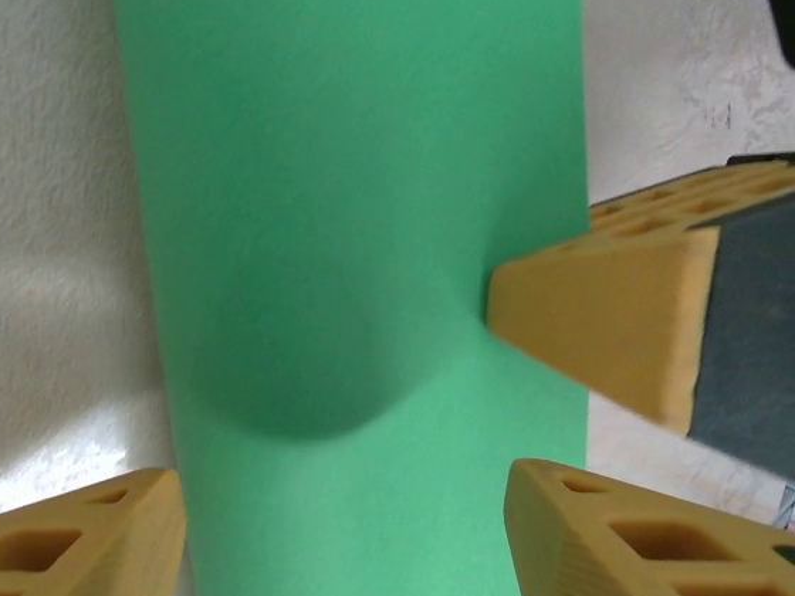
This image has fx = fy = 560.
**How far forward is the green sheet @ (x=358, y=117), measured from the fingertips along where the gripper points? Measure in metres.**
0.028 metres.

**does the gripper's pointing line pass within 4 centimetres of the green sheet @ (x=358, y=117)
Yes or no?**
No.

